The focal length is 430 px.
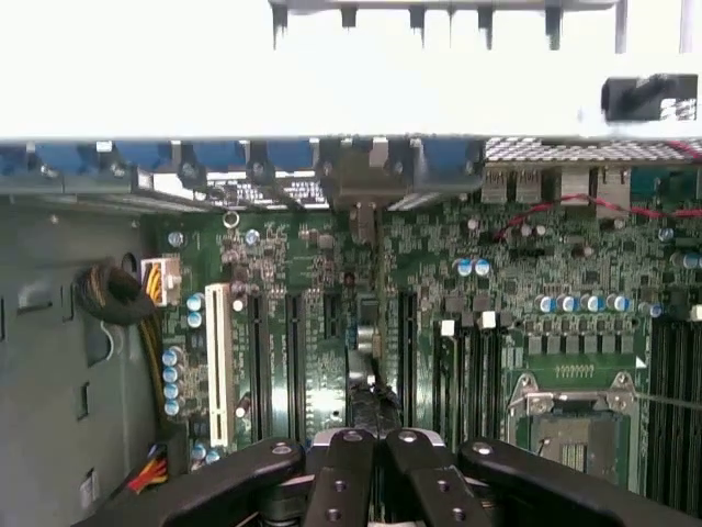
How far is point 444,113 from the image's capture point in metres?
0.085

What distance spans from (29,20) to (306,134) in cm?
5.7

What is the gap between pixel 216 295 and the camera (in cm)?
22.6

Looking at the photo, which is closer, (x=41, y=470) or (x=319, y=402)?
(x=41, y=470)

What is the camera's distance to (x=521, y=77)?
0.085 meters

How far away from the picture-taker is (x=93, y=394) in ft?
0.615

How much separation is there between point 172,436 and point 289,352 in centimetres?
7.4

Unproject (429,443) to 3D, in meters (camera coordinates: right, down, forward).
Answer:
(0.020, 0.044, 0.108)

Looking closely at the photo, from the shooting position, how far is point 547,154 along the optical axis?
187mm

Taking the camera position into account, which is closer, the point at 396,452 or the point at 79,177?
the point at 396,452

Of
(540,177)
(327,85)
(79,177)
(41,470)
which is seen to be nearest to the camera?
(327,85)

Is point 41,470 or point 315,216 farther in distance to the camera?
point 315,216

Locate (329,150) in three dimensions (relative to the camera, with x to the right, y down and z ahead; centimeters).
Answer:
(-0.6, -3.4, 12.5)

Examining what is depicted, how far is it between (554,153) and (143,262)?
0.198 metres

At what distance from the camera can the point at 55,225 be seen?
163mm

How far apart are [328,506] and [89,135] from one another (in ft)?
0.274

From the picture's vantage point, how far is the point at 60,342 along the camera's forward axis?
0.166 metres

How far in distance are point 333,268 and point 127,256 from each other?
0.107 meters

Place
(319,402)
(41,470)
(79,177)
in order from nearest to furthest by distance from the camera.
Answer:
(79,177) → (41,470) → (319,402)

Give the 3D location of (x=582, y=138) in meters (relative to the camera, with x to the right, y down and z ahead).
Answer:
(0.048, -0.027, 0.088)

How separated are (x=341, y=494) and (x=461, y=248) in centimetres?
17.6

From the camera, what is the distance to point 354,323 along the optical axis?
23.9cm

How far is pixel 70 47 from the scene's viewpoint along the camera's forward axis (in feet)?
0.268
